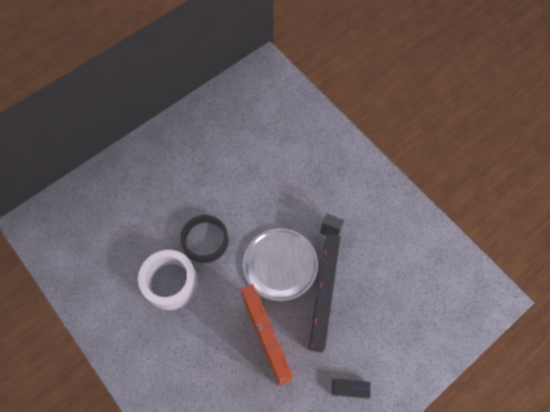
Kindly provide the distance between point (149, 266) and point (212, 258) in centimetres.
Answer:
approximately 11.6 cm
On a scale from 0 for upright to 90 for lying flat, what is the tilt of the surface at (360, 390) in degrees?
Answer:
approximately 90 degrees
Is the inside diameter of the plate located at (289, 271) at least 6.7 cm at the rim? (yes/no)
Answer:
yes
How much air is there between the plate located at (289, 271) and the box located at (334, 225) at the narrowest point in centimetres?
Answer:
approximately 3.0 cm
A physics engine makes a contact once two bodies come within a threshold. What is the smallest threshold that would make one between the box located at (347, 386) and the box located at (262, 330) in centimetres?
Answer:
approximately 7.4 cm
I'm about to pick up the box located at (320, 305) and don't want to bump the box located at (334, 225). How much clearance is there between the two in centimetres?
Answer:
approximately 1.4 cm
